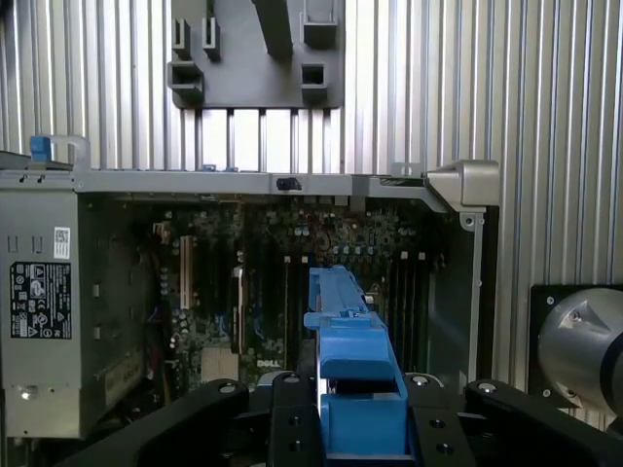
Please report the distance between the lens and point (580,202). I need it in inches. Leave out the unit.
18.9
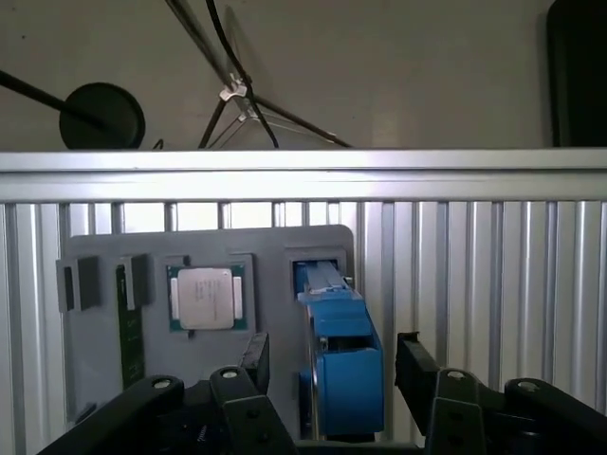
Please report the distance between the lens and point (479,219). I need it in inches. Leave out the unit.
11.0
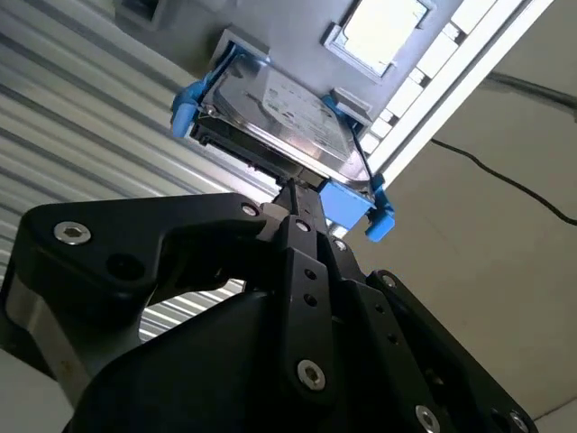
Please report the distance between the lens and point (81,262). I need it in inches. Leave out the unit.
2.6
